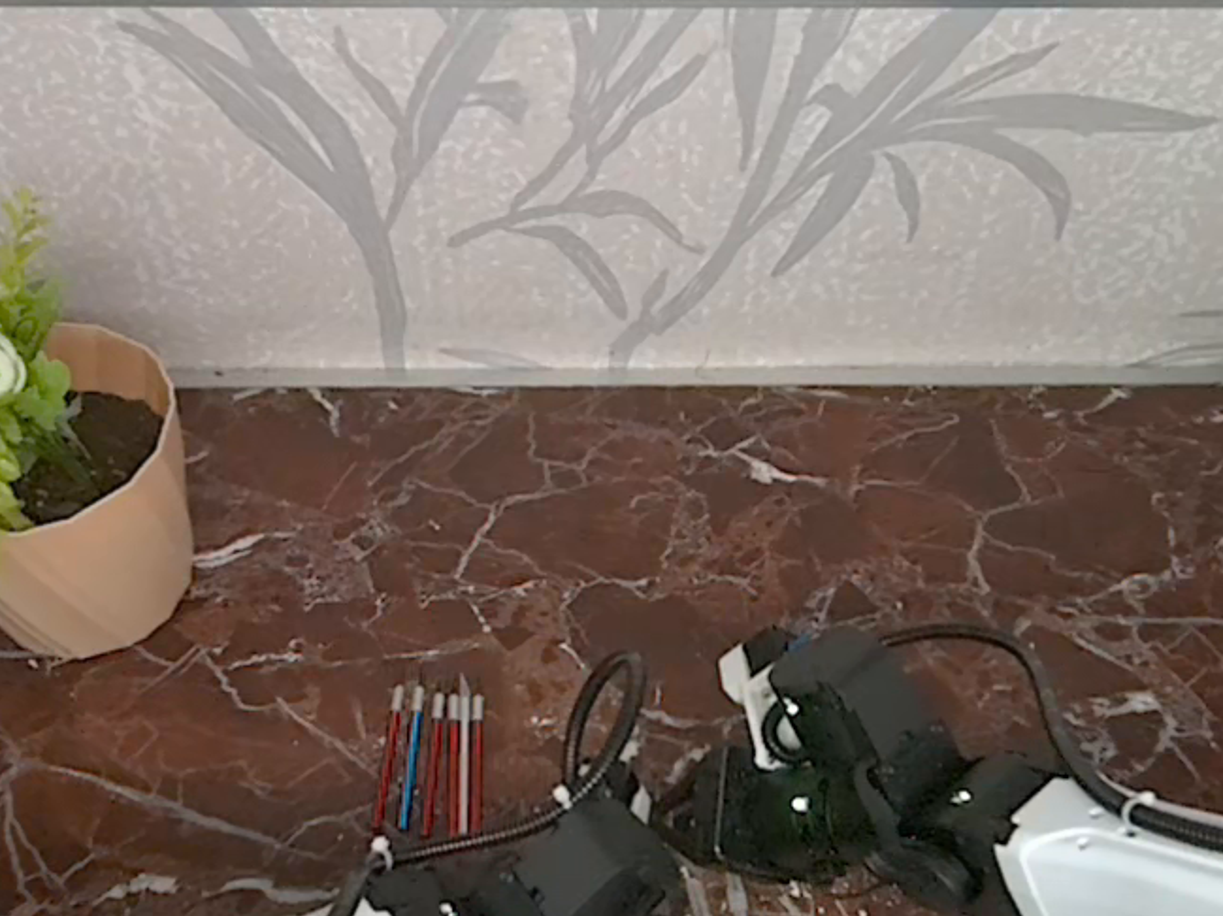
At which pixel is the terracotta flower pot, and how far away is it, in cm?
(104, 553), 91.5 cm
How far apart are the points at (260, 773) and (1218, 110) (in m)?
0.88
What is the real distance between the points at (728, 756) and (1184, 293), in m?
0.70
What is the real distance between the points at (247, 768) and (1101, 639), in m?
0.65
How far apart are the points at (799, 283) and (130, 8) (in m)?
0.58
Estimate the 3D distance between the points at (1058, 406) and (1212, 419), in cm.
13.3
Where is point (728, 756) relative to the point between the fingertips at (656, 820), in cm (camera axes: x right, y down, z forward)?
3.5, -5.7, -8.9
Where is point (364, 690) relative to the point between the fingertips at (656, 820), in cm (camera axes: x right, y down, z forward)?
-20.6, -6.1, 15.2
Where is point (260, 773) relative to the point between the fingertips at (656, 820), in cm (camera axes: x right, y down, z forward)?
-27.5, -0.7, 11.5
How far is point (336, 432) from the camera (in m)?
1.20
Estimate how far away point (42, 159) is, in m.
1.10
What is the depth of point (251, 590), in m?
1.09
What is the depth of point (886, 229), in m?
1.16
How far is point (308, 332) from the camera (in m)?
1.24
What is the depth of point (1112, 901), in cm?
58.9
